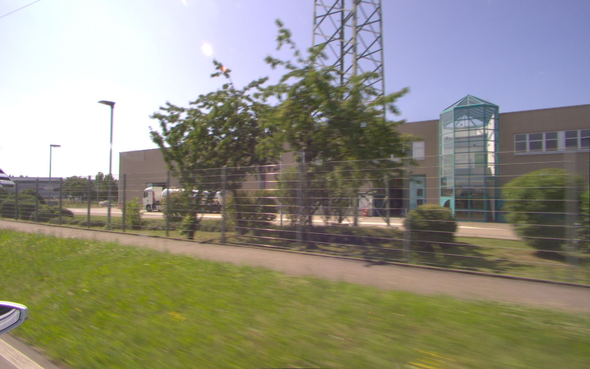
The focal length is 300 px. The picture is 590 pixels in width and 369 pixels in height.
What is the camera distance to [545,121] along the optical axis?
28.2m

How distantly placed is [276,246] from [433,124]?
28.8m

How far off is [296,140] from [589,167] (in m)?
31.3

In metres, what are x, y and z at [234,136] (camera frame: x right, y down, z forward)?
(-2.11, -1.77, 10.38)

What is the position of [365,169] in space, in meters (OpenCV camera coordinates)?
(2.11, -0.59, 9.12)

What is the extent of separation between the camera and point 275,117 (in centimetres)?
705

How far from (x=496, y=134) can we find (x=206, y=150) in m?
30.3

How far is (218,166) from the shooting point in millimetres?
9639

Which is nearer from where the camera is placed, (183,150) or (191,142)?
(191,142)

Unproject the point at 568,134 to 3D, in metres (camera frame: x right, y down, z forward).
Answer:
(24.88, -4.89, 27.50)

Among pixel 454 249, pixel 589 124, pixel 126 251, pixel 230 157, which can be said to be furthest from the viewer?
pixel 589 124

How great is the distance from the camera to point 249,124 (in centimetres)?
1242

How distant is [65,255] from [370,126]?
7.34 m

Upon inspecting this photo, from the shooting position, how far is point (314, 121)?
8.47 meters

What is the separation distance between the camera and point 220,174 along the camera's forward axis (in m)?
9.93

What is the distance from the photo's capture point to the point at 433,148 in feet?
107

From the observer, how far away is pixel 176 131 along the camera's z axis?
33.9ft

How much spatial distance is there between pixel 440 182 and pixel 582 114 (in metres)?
12.8

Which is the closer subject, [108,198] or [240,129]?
[240,129]

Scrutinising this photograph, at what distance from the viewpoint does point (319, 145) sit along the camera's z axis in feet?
28.5

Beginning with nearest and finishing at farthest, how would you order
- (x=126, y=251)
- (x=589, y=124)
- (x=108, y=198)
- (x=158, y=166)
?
(x=126, y=251)
(x=108, y=198)
(x=589, y=124)
(x=158, y=166)

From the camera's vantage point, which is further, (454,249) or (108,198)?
(108,198)

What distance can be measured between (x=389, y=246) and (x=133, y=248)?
6.84 m
